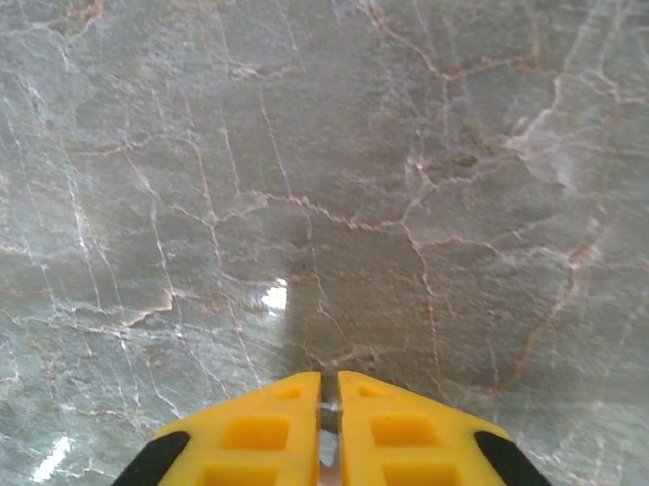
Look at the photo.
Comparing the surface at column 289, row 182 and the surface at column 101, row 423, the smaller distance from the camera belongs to the surface at column 289, row 182.
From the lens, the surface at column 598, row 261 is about 7.1 centimeters away.
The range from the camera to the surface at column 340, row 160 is 7.5 centimeters.
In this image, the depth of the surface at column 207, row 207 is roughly 8.5 centimeters.
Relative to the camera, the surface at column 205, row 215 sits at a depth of 8.6 centimeters.
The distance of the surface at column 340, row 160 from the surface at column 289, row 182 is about 1.1 centimeters.
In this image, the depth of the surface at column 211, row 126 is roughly 7.8 centimeters.
